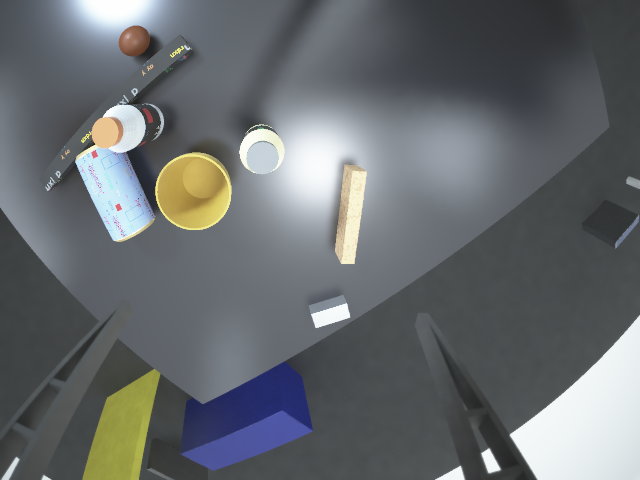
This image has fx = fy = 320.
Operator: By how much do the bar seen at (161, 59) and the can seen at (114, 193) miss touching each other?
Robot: 0.6 centimeters
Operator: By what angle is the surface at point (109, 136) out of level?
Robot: 0°
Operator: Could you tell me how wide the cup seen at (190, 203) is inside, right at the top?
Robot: 8.3 centimeters
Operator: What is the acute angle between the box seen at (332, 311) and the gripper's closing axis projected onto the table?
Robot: 16°
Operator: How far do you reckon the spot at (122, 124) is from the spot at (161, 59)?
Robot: 11.5 centimeters
